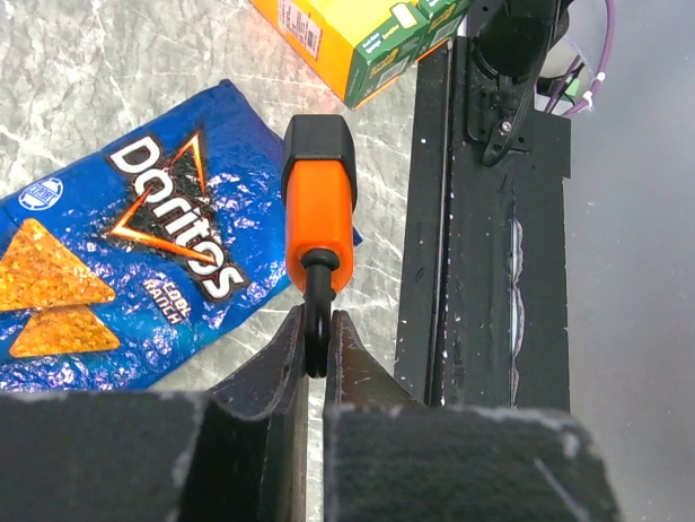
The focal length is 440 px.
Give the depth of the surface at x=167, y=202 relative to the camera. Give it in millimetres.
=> 314mm
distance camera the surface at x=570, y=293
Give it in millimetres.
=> 401mm
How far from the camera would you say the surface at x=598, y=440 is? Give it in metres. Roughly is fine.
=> 0.37m
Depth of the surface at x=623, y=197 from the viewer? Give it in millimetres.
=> 439mm
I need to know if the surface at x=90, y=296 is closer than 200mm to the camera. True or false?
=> false
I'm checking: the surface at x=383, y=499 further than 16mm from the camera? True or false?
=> true
